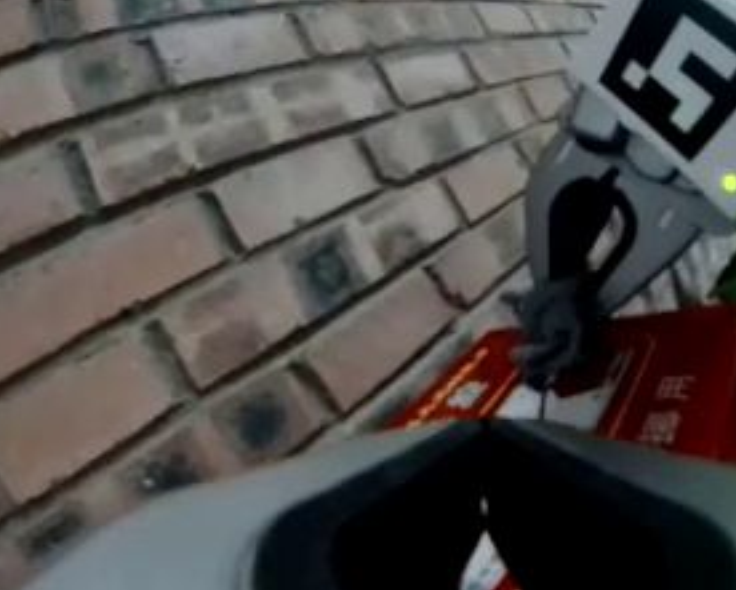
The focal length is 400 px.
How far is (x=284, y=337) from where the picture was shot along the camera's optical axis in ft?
0.858

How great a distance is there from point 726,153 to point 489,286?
0.827 ft

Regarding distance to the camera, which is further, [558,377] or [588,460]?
[558,377]

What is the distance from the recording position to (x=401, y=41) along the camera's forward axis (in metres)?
0.337

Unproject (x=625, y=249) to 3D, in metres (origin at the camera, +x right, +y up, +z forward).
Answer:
(0.129, 0.020, 0.176)

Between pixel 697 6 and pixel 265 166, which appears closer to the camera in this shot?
pixel 697 6

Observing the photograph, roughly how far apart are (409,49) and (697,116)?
311 millimetres

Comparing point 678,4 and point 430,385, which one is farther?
point 430,385

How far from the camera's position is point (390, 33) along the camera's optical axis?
33.2 cm

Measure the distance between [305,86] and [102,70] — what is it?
0.144 m

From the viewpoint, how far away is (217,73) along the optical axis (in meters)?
0.259

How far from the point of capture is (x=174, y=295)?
237 mm

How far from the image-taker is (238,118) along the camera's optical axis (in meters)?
0.263

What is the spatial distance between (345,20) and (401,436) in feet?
1.150

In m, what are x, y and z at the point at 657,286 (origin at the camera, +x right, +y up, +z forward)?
(0.408, -0.001, 0.482)

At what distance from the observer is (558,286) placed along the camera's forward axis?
20.6cm

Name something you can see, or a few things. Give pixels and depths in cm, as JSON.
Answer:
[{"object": "box", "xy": [676, 380], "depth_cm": 14.1}, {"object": "dangling cloth", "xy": [556, 321], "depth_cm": 20.2}]

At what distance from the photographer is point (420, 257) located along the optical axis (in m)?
0.315
